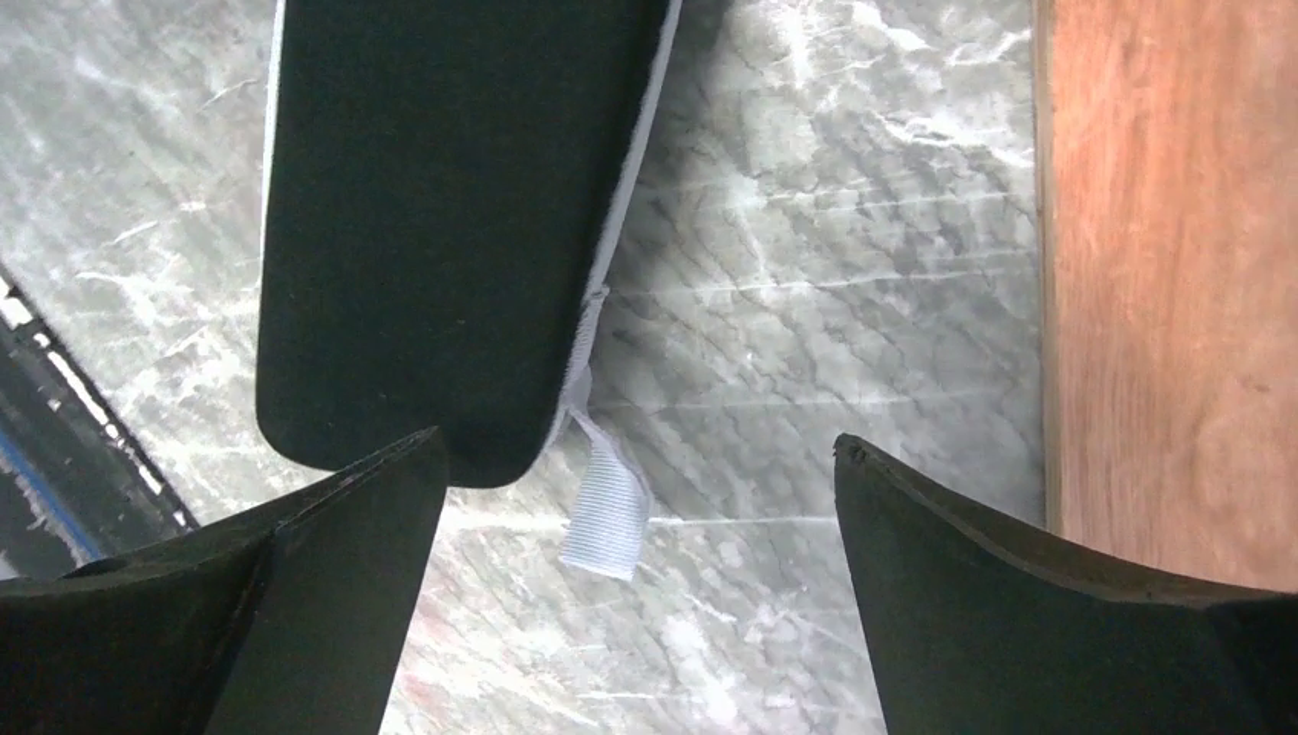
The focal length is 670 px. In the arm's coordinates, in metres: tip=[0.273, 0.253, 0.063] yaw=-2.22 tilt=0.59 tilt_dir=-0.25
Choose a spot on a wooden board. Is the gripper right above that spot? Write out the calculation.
Wooden board: pixel (1165, 72)
Spot straight below the gripper: (686, 372)
Error right in the image ≈ 0.102 m
Error up in the image ≈ 0.079 m
Image right, in the arm's axes = (cos(yaw), sin(yaw)) = (cos(-2.22), sin(-2.22)) = (-0.605, -0.797)
Image up, in the arm's axes = (-sin(yaw), cos(yaw)) = (0.797, -0.605)
Move = error right × image right + error up × image up = 0.102 × (-0.605, -0.797) + 0.079 × (0.797, -0.605) = (0.001, -0.129) m
Target = tip + move = (0.273, 0.253) + (0.001, -0.129) = (0.274, 0.124) m
Distance to move = √(0.001² + (-0.129)²) = 0.129 m
Lined up (within 0.02 m)? 0.129 ≥ 0.02, so no
